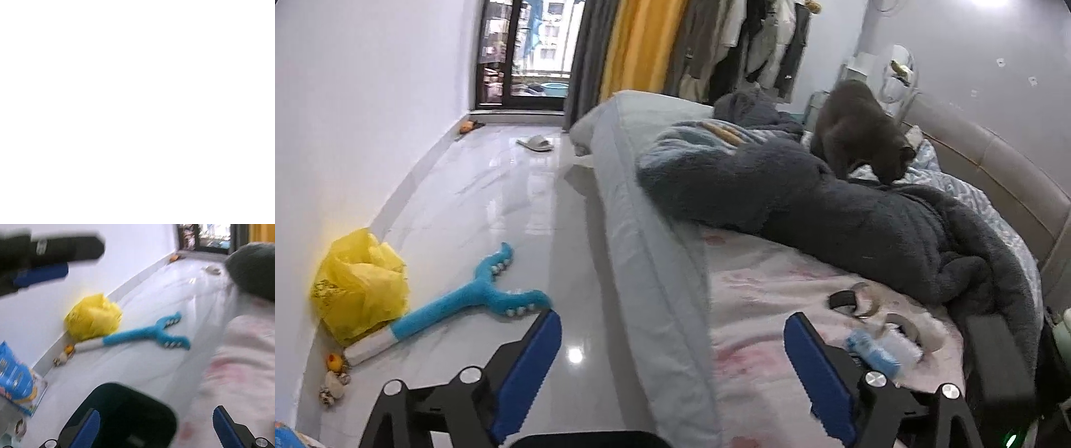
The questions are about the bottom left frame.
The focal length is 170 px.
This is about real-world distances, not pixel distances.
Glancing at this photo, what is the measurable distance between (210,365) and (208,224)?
2901 mm

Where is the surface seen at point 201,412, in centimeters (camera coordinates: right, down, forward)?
(6.9, 8.2, 16.2)

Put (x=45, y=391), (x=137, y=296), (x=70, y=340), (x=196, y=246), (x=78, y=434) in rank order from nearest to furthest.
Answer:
1. (x=78, y=434)
2. (x=45, y=391)
3. (x=70, y=340)
4. (x=137, y=296)
5. (x=196, y=246)

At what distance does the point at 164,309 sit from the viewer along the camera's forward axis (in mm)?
1108

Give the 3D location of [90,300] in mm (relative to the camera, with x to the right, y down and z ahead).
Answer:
(-279, -214, 980)

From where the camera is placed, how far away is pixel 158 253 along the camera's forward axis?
1704 millimetres

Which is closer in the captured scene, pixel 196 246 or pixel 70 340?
pixel 70 340

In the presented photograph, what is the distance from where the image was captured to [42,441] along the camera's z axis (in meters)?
0.562

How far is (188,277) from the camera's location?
1.464 m

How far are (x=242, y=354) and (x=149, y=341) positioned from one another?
2.333 feet

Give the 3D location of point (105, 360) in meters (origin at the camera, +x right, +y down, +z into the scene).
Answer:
(-0.162, 0.123, 0.850)

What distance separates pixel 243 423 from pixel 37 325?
96.3cm

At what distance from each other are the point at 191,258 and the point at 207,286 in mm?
881

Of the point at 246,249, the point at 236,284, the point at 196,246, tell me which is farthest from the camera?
the point at 196,246

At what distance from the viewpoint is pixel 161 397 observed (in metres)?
0.632

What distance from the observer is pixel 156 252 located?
1.676m

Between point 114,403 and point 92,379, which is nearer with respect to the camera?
point 114,403

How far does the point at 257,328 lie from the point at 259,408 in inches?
4.86

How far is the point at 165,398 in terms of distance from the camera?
623 mm

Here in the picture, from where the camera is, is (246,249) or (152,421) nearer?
(246,249)

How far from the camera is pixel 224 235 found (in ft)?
7.075

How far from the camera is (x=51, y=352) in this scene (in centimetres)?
90.3

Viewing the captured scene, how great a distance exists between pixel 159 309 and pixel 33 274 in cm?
101.4
